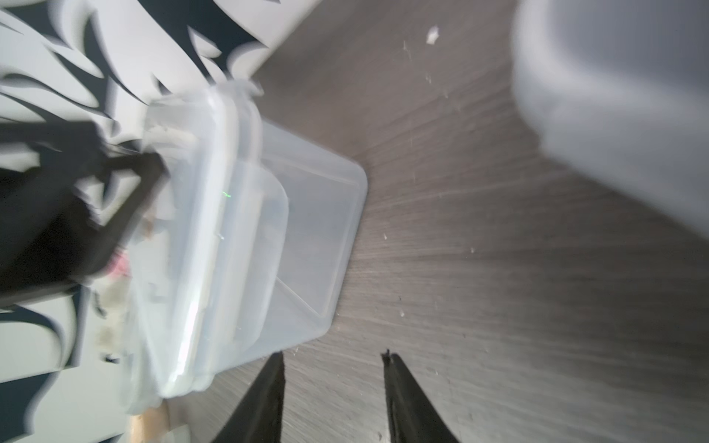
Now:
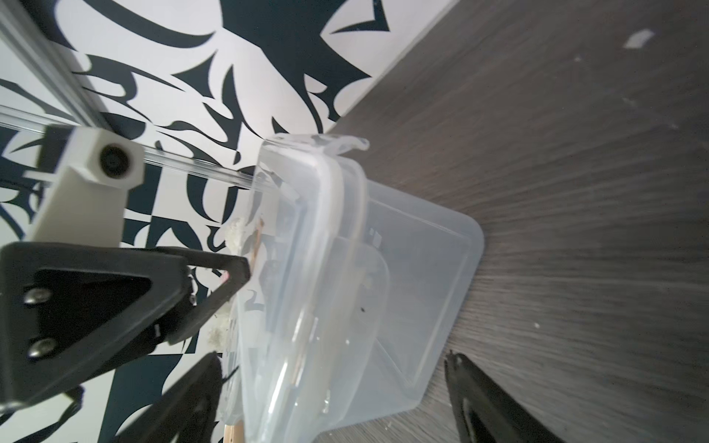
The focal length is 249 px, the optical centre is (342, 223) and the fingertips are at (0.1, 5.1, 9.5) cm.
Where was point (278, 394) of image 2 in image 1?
[193, 318]
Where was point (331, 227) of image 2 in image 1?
[229, 152]
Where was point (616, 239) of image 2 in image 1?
[422, 170]
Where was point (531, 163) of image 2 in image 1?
[382, 123]
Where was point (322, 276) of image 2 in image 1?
[225, 198]
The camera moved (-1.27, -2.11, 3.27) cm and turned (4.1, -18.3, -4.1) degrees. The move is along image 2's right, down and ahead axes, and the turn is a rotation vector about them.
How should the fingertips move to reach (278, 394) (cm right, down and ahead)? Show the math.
Same point in image 1: (193, 318)
Lens distortion: small
Corrected for the turn = (193, 318) rotated by (-4.1, 18.3, 4.1) degrees = (278, 318)
Parallax in y = 318 - 394 = -76 px
Pixels from centre = 318 - 223 = 95 px
Depth = (focal length * move down - pixels from centre * move ahead) / parallax = (249 * (-2.11) - 95 * 3.27) / (-76) = (-525.39 - 310.65) / (-76) = -836.04 / (-76) = 11.0 cm
Right of the camera ~ -2.8 cm
Down from the camera ~ 7.0 cm
Offset = (right, down, depth) - fingertips = (-2.8, 7.0, 11.0) - (0.1, 5.1, 9.5) = (-2.9, 1.9, 1.5) cm
Between the fingers? no
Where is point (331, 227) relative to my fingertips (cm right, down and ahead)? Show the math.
Same point in image 1: (229, 152)
Lens distortion: small, but non-square pixels can throw off triangulation
Depth by eye ~ 9.2 cm
Right of the camera = (x - centre x) * depth / focal length = (331 - 342) * 9.2 / 249 = -0.4 cm
Down from the camera = (y - centre y) * depth / focal length = (227 - 223) * 9.2 / 249 = 0.1 cm
Offset = (right, down, depth) - fingertips = (-0.4, 0.1, 9.2) - (0.1, 5.1, 9.5) = (-0.5, -5.0, -0.3) cm
Between the fingers? no
